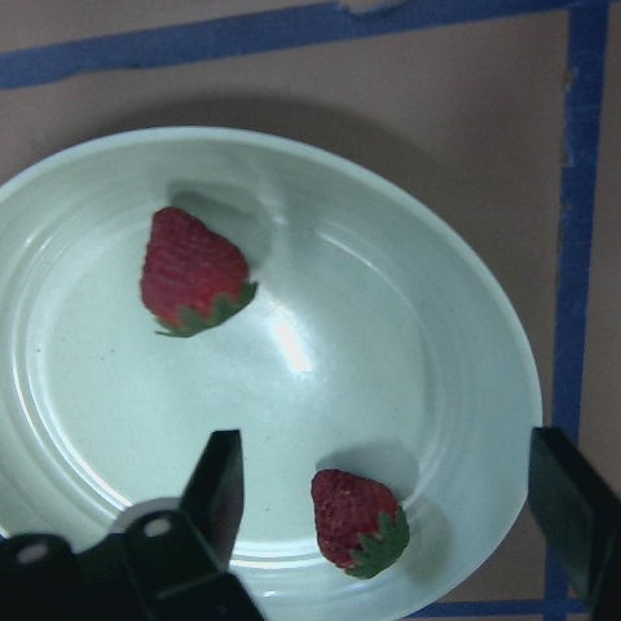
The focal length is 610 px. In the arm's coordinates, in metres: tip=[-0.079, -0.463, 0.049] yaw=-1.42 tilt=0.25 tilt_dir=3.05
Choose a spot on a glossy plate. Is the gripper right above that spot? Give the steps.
Glossy plate: pixel (377, 361)
Where the gripper would land: (388, 360)
Offset right in the picture ~ -0.004 m
Offset up in the picture ~ 0.000 m
Picture right, in the arm's axes = (cos(yaw), sin(yaw)) = (cos(-1.42), sin(-1.42)) = (0.150, -0.989)
Picture up, in the arm's axes = (-sin(yaw), cos(yaw)) = (0.989, 0.150)
Move = offset right * picture right + offset up * picture up = -0.004 * (0.150, -0.989) + 0.000 * (0.989, 0.150) = (-0.001, 0.004) m
Goal = tip + move = (-0.079, -0.463) + (-0.001, 0.004) = (-0.080, -0.459) m
Length of the move = sqrt((-0.001)**2 + 0.004**2) = 0.004 m
Lined up (within 0.02 m)? 0.004 < 0.02, so yes
